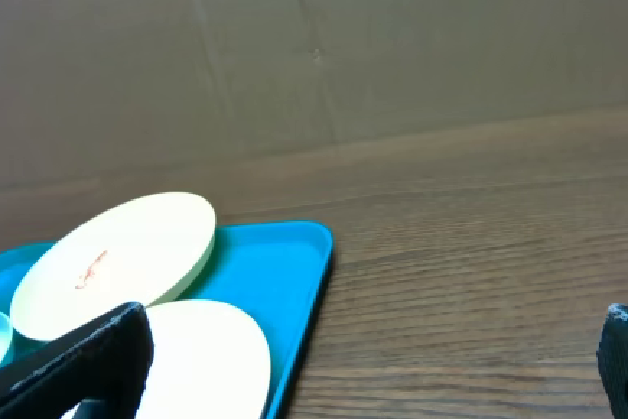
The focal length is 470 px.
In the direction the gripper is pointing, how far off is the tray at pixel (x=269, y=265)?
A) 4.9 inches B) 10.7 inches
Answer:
B)
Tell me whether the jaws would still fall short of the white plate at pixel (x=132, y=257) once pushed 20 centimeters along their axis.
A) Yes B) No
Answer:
A)
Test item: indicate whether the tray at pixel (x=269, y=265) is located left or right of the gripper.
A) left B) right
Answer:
A)
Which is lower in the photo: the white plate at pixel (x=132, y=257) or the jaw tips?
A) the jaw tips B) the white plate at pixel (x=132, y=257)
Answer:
A)
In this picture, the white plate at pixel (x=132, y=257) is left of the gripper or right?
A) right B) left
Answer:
B)
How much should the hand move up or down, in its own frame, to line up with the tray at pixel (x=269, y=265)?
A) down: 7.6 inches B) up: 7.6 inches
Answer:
A)
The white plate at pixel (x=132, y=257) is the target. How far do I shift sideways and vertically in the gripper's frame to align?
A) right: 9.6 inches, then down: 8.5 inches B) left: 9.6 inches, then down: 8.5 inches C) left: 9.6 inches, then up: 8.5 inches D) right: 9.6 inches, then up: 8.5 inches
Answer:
B)
